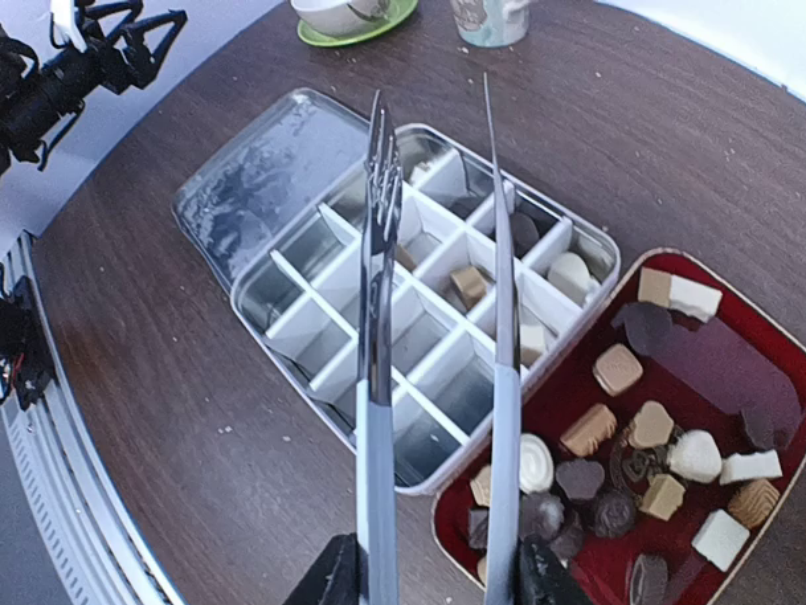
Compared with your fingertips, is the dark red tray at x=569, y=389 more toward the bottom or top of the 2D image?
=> top
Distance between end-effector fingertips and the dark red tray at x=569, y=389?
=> 19.1 cm
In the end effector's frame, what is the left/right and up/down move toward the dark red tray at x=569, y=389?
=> right: 8.3 cm / down: 6.1 cm
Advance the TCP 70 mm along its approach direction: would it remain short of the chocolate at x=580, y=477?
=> yes
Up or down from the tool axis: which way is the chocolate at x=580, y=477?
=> down
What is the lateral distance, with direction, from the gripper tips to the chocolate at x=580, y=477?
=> right: 8.1 cm
